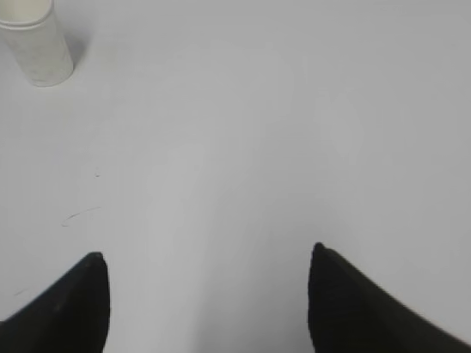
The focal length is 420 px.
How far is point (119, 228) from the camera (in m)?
0.37
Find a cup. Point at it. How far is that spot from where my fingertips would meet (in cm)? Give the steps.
Where the fingertips would meet: pixel (208, 278), depth: about 12.1 cm
Cup: pixel (32, 39), depth: about 41.2 cm
Forward = object depth - fingertip depth = 41.2 - 12.1 = 29.1 cm
Right of the fingertips: about -17.4 cm
Down from the fingertips: about -17.2 cm
Distance = sqrt(forward^2 + right^2 + down^2) = sqrt(29.1^2 + (-17.4)^2 + (-17.2)^2) = 38.0 cm
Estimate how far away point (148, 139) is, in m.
0.43
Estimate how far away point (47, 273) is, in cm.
35.0
